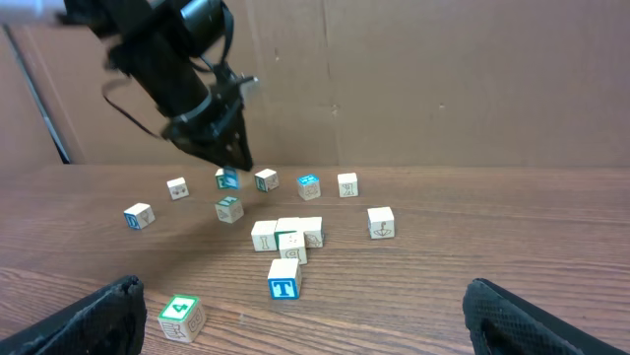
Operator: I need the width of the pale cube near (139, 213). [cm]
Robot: 4.3cm
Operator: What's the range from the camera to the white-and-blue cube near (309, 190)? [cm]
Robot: 53.2cm
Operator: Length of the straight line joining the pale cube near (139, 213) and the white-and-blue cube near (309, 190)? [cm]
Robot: 27.6cm
